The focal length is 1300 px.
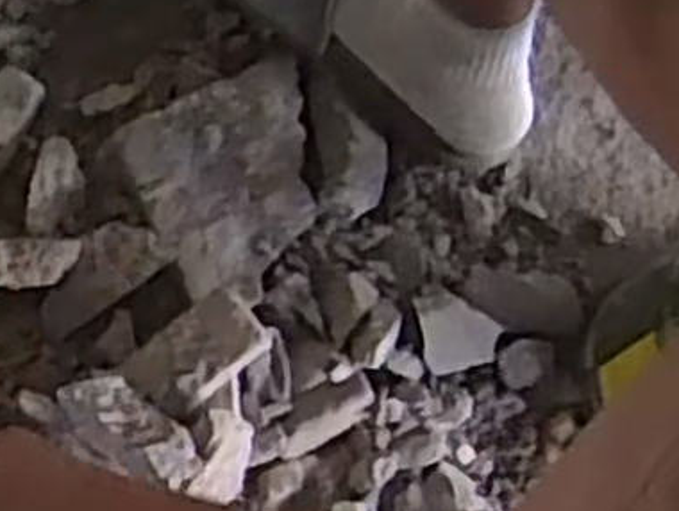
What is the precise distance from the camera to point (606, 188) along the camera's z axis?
877 mm

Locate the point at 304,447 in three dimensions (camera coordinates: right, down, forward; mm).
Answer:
(-21, 116, 798)

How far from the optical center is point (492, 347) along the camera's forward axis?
0.822 metres

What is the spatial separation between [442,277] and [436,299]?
0.080ft

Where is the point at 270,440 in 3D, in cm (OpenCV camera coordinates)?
(-4.2, 11.2, 79.7)

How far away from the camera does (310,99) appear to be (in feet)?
2.843

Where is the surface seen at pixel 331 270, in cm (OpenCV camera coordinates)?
(-0.5, 1.0, 83.8)

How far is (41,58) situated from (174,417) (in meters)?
0.292

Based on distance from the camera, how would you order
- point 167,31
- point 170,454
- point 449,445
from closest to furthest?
point 170,454, point 449,445, point 167,31

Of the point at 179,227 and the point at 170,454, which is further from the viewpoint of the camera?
the point at 179,227

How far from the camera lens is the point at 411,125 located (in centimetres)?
87.1

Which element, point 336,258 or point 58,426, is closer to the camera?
point 58,426

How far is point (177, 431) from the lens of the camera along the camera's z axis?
2.458 ft

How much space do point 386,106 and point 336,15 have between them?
0.082m

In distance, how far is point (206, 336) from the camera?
78.3 centimetres

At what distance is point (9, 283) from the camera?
0.814 meters

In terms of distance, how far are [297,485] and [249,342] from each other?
0.093 m

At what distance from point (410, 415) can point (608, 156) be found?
8.83 inches

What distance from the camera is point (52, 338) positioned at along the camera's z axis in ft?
2.700

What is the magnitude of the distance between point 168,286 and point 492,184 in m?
0.224

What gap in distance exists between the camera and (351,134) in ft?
2.793

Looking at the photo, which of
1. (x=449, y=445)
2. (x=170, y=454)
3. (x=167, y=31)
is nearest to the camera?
(x=170, y=454)

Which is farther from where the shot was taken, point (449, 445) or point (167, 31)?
point (167, 31)
